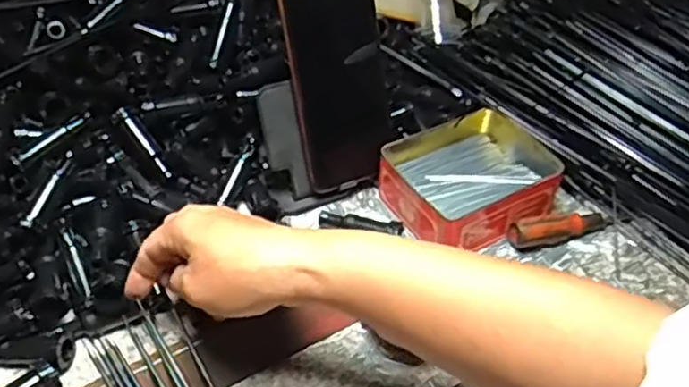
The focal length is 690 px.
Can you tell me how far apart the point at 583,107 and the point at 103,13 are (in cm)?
41.0

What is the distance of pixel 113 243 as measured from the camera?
1.640 ft

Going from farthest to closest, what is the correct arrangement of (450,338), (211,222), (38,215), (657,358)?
(38,215) > (211,222) > (450,338) > (657,358)

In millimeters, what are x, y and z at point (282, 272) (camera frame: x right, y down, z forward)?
(-33, 42, 370)

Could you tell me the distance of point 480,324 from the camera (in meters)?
0.334

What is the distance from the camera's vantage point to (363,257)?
0.364m

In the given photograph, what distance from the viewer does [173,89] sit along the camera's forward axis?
0.566 metres

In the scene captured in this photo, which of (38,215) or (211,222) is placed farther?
(38,215)

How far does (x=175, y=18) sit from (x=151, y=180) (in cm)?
14.3

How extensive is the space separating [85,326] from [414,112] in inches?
12.63

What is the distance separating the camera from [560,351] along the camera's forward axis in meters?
0.316

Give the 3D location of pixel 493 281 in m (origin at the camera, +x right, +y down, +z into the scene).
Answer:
(0.074, 0.043, 0.337)

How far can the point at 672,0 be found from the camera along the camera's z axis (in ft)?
2.083

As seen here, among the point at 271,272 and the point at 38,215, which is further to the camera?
the point at 38,215

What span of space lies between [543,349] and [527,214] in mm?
236

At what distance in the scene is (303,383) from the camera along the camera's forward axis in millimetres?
454

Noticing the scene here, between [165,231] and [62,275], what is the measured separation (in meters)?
0.121

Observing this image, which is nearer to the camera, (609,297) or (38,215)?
(609,297)

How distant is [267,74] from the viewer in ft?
1.887

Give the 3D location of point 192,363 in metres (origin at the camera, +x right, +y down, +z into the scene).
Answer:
(-0.096, 0.107, 0.438)

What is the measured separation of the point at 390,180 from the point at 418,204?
0.039 metres

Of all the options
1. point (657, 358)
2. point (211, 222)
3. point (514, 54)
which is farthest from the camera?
point (514, 54)

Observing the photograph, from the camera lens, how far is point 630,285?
0.522 m
